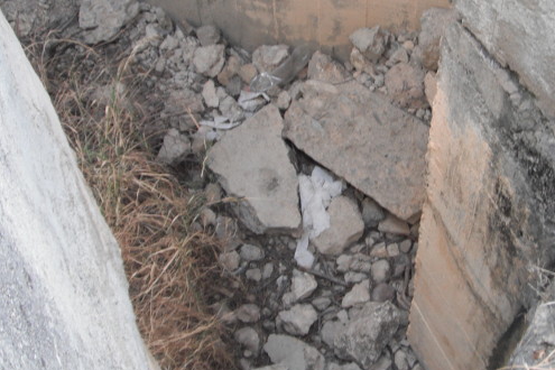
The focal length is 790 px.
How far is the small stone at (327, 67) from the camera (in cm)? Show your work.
Opposite edges: (306, 71), (347, 71)
True size ≈ 20.9 cm
Size in pixels = 347 - 306 = 41 px
Distance = focal length × true size / size in pixels = 790 × 20.9 / 41 = 402.7 cm
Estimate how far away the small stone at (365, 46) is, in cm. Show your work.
Opposite edges: (349, 39), (386, 39)
True size ≈ 18.3 cm
Size in pixels = 386 - 349 = 37 px
Distance = focal length × true size / size in pixels = 790 × 18.3 / 37 = 390.7 cm
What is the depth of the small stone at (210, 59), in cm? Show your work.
Opposite edges: (212, 44), (212, 78)
True size ≈ 17.7 cm
Size in pixels = 78 - 44 = 34 px
Distance = focal length × true size / size in pixels = 790 × 17.7 / 34 = 411.3 cm
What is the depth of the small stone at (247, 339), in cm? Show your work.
Opposite edges: (247, 326), (247, 351)
True size ≈ 10.5 cm
Size in pixels = 351 - 326 = 25 px
Distance = focal length × true size / size in pixels = 790 × 10.5 / 25 = 331.8 cm
